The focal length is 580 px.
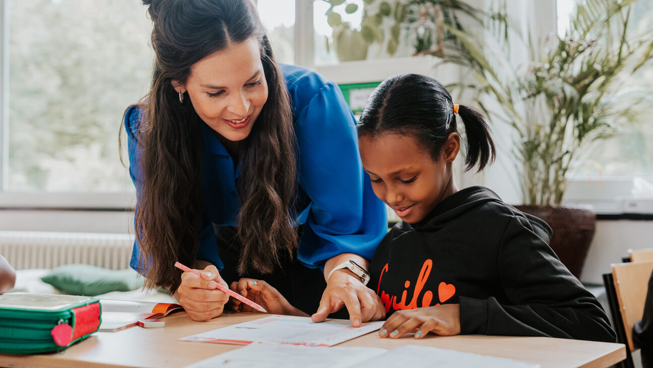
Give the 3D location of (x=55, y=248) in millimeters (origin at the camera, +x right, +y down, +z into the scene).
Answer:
(-1447, 343, 3094)

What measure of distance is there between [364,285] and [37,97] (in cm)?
321

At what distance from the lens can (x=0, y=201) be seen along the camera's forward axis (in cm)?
360

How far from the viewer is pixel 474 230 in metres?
1.00

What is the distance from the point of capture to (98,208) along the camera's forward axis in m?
3.33

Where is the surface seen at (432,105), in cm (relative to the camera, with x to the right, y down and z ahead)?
(20, -15, 110)

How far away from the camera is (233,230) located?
142 centimetres

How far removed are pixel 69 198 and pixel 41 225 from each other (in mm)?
224

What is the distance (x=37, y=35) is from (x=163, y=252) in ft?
9.67

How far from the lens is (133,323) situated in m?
0.96

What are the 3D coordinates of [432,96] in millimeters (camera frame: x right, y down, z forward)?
(203, -168, 1111)

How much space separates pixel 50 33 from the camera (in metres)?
3.55

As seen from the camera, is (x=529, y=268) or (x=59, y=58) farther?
(x=59, y=58)

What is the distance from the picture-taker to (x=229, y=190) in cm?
135

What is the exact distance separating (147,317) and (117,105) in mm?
2753

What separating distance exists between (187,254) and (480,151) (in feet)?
2.20

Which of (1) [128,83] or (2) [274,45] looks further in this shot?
(1) [128,83]

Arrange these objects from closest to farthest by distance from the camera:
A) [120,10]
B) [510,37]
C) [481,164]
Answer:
[481,164] < [510,37] < [120,10]

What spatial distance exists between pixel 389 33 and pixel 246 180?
157cm

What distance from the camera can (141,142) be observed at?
1.31 metres

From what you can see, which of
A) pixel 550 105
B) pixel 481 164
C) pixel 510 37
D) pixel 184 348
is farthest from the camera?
pixel 510 37

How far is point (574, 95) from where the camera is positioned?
6.73ft

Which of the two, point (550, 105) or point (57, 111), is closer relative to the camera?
point (550, 105)
